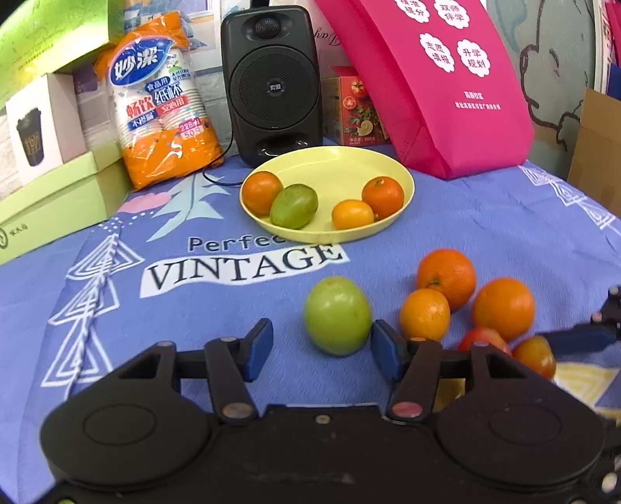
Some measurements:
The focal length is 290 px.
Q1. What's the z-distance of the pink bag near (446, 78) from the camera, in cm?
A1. 32.0 cm.

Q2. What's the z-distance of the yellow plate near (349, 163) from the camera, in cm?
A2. 35.5 cm.

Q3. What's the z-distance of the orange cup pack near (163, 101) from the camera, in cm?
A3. 31.9 cm.

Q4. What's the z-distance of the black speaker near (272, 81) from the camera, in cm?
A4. 31.9 cm.

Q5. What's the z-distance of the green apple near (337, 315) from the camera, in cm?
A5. 13.6 cm.

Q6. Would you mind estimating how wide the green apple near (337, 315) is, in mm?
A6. 36 mm.

